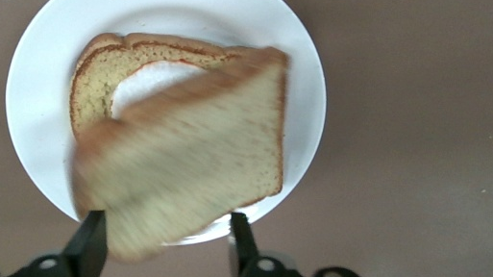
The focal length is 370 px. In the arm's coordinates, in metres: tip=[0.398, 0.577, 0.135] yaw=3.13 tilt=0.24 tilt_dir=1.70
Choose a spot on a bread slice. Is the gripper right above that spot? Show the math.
Bread slice: pixel (102, 71)
Where the gripper would land: (171, 189)
Offset right in the image ~ -0.045 m
Offset up in the image ~ 0.042 m
Image right, in the arm's axes = (cos(yaw), sin(yaw)) = (cos(3.13), sin(3.13)) = (-1.000, 0.012)
Image up, in the arm's axes = (-sin(yaw), cos(yaw)) = (-0.012, -1.000)
Move = offset right * image right + offset up * image up = -0.045 * (-1.000, 0.012) + 0.042 * (-0.012, -1.000) = (0.044, -0.043) m
New position = tip + move = (0.398, 0.577) + (0.044, -0.043) = (0.442, 0.534) m
Length of the move = sqrt(0.044**2 + (-0.043)**2) = 0.062 m
Lined up (within 0.02 m)? 0.062 >= 0.02, so no
